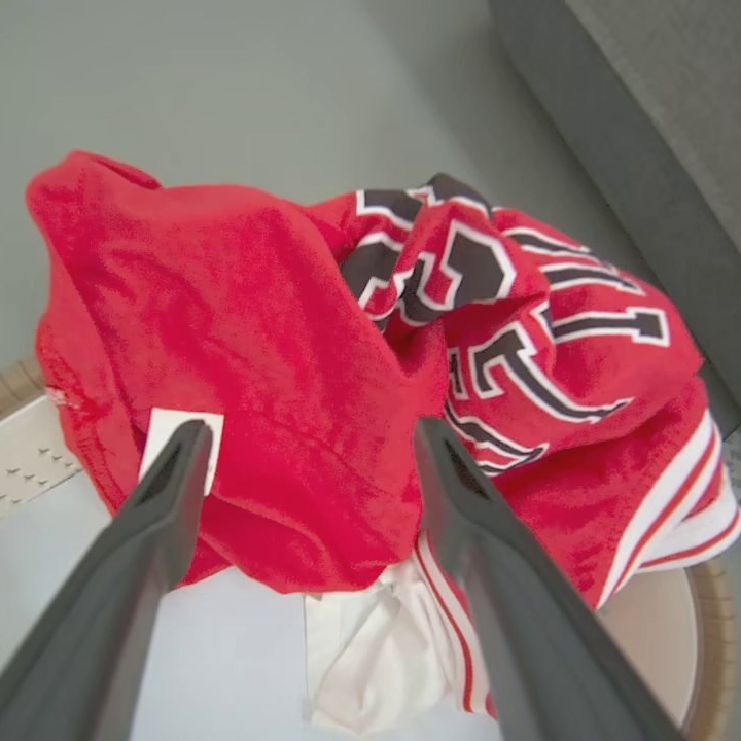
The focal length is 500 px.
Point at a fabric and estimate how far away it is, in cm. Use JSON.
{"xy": [349, 315], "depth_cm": 13.4}
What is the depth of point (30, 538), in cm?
21.1
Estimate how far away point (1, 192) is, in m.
0.318
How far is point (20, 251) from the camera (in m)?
0.312
